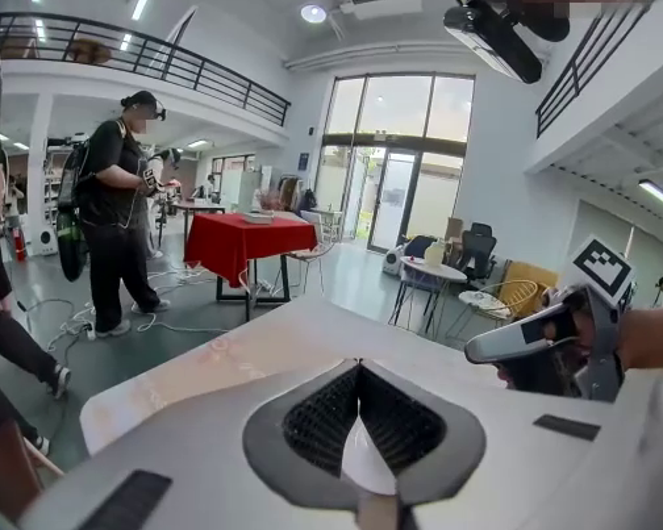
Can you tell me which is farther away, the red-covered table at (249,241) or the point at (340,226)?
The point at (340,226).

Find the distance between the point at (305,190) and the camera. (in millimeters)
4677 millimeters.

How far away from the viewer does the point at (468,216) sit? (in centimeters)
319.1 centimeters.

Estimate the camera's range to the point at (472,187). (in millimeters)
3058 millimeters.

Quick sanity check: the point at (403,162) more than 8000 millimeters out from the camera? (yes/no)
No.

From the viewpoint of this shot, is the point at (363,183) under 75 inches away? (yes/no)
No.

